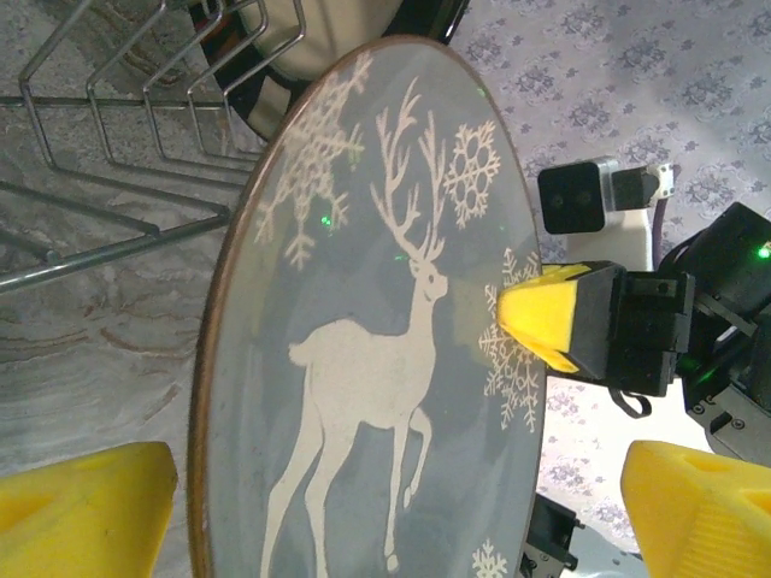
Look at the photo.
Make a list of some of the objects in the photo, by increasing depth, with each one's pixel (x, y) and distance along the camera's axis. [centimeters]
1. black and beige plate: [334, 28]; 21.2 cm
2. metal wire dish rack: [163, 161]; 24.7 cm

